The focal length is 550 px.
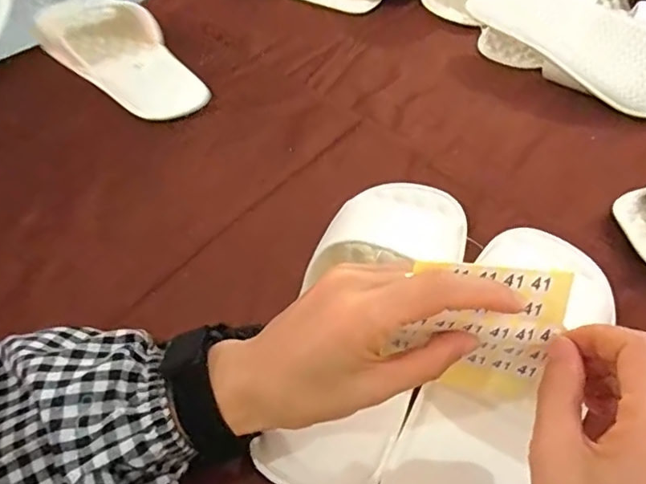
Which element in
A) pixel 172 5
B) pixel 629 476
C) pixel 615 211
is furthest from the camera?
pixel 172 5

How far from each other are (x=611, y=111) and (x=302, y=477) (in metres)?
0.472

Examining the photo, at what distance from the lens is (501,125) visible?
0.544m

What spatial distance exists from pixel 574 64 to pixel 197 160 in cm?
40.4

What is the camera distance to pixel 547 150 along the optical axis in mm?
523

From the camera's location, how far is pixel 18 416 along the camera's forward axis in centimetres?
29.3

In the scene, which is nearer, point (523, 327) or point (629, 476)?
point (629, 476)

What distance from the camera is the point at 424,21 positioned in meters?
0.657

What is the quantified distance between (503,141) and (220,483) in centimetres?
39.6

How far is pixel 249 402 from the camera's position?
26.8 cm

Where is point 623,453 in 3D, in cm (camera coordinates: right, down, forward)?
(11.5, 8.1, 20.6)

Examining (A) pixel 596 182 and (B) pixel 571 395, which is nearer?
(B) pixel 571 395

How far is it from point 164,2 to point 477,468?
618 millimetres

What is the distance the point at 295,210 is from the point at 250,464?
0.218 meters

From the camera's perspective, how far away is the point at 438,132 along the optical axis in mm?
532

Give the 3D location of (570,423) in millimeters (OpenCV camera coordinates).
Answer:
(107, 78, 233)

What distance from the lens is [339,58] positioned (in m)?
0.608

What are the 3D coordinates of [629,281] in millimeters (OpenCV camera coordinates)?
(236, 30, 417)

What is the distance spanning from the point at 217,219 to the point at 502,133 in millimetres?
290

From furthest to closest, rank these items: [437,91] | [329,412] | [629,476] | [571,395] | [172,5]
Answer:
[172,5] → [437,91] → [329,412] → [571,395] → [629,476]

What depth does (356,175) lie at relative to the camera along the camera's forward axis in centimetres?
49.0

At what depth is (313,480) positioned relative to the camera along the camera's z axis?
0.995 feet
